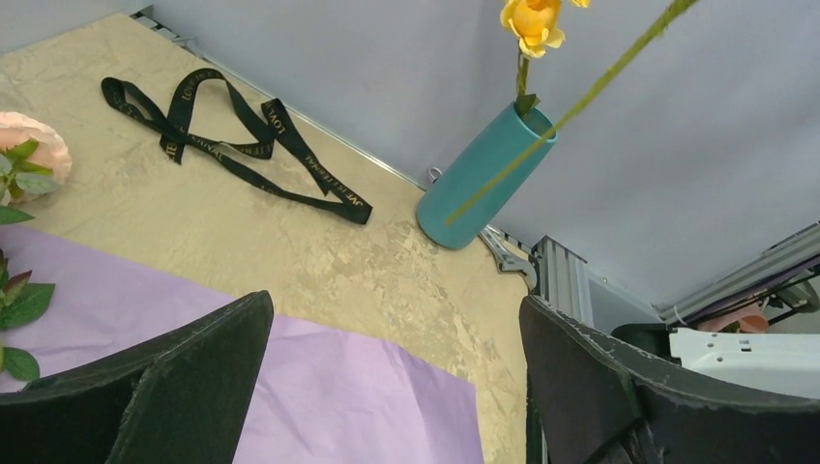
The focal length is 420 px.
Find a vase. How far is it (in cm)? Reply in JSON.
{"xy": [511, 132], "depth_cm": 48.1}
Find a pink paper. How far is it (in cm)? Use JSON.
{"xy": [354, 403], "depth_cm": 40.0}
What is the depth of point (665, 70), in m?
0.54
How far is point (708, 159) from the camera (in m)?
0.60
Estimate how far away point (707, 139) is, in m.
0.58
